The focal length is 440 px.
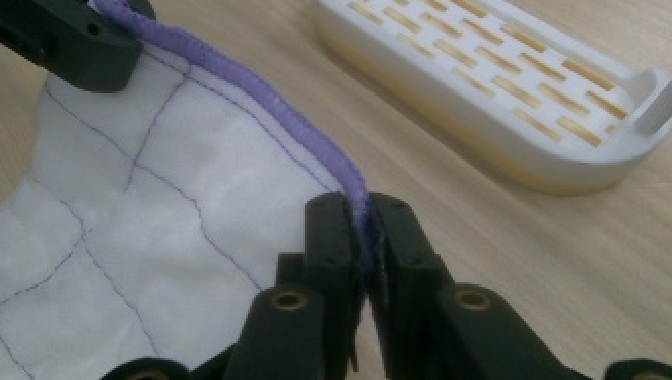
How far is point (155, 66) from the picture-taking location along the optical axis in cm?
11.4

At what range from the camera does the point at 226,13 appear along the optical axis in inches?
9.37

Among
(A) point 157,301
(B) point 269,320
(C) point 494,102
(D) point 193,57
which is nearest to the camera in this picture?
(B) point 269,320

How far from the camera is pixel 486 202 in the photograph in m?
0.179

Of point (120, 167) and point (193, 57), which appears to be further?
point (120, 167)

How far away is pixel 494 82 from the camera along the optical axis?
0.191m

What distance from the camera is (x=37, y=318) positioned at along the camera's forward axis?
0.162m

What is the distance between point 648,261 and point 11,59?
31.3 centimetres

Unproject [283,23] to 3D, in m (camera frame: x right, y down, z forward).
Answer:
(-0.028, -0.087, 0.232)

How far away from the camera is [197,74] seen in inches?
4.54

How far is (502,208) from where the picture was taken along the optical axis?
0.581ft

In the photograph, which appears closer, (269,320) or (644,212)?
(269,320)

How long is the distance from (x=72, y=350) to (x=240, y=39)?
0.162 m

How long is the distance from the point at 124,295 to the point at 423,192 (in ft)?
0.398

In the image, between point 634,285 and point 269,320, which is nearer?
point 269,320

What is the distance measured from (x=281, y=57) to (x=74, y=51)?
12.7cm

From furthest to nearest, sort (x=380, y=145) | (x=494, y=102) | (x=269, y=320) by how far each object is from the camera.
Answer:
(x=380, y=145) → (x=494, y=102) → (x=269, y=320)

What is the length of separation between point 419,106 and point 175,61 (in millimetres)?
114

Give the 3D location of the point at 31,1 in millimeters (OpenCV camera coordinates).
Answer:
(-72, -45, 100)

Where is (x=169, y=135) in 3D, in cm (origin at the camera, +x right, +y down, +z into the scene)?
(-5.0, -1.7, 13.1)

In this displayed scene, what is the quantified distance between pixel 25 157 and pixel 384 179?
0.169m

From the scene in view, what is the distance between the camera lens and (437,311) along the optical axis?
2.65 inches

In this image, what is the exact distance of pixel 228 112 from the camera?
0.118 m
